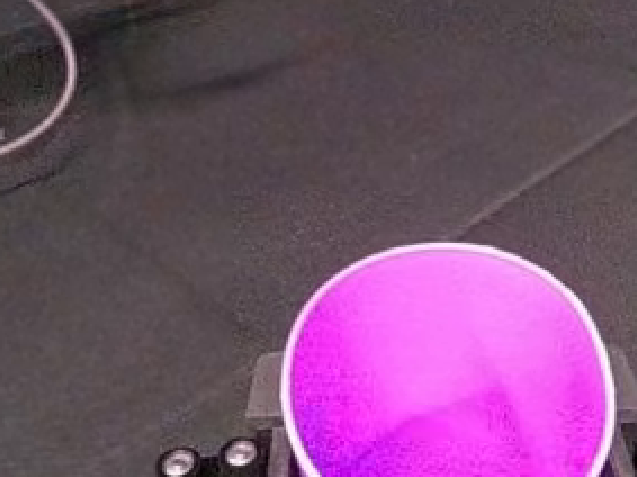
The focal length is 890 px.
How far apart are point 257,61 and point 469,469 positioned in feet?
0.885

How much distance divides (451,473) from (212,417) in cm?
8.0

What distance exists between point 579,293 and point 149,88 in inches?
8.82

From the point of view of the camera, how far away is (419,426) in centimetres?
20.1

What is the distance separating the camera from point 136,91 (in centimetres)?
41.1

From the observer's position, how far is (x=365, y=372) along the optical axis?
189 mm

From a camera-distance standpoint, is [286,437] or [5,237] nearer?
[286,437]

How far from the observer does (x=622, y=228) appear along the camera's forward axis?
31.0 cm

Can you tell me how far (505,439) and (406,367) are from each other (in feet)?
0.091

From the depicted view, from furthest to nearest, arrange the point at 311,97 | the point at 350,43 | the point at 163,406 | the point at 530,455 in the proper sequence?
the point at 350,43 → the point at 311,97 → the point at 163,406 → the point at 530,455

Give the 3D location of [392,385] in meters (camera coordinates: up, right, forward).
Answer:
(-0.032, 0.016, 0.194)

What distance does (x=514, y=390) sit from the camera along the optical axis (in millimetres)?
188

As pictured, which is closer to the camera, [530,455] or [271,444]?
[271,444]

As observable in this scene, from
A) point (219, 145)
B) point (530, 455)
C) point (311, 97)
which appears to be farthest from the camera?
point (311, 97)

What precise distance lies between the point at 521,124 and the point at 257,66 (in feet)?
0.434

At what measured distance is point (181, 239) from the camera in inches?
12.77

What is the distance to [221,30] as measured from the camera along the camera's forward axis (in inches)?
18.04

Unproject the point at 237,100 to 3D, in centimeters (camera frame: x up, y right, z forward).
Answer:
(6.3, -3.6, 40.0)

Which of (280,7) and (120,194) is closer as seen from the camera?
(120,194)

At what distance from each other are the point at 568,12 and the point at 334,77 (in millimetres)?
135

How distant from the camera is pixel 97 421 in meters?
0.262

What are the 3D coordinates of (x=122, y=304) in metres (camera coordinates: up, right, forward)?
(-0.021, -0.064, 0.300)

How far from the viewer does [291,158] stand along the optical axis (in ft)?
1.182
